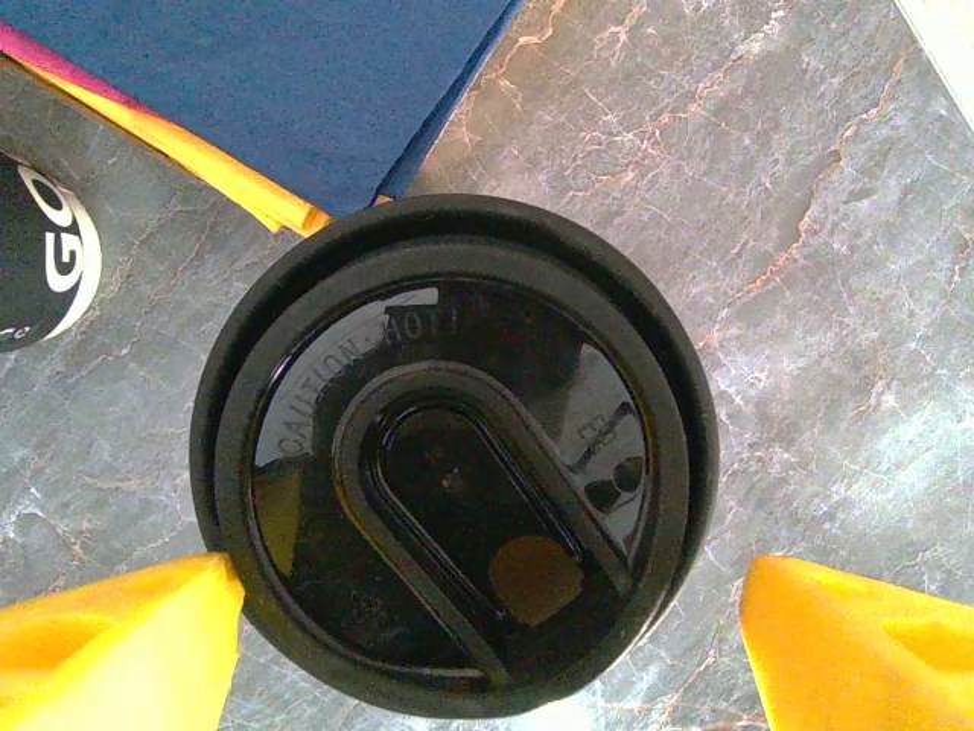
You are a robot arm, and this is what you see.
I want to point straight at the takeout coffee @ [454, 459]. In my camera view, up or down?
(A) down
(B) up

B

